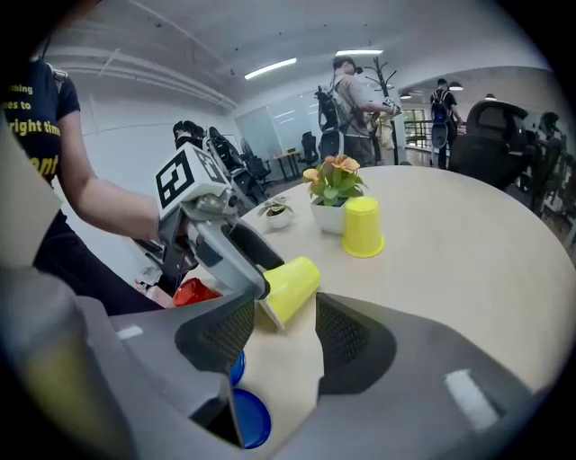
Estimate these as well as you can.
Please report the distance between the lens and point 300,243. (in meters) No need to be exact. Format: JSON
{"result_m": 0.28}

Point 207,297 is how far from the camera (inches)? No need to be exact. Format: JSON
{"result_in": 6}

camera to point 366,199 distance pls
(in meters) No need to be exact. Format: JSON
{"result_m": 0.19}

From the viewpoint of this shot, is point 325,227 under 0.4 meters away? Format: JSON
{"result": true}

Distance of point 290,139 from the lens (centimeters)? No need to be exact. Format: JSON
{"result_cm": 359}

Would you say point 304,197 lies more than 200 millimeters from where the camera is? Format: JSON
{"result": true}

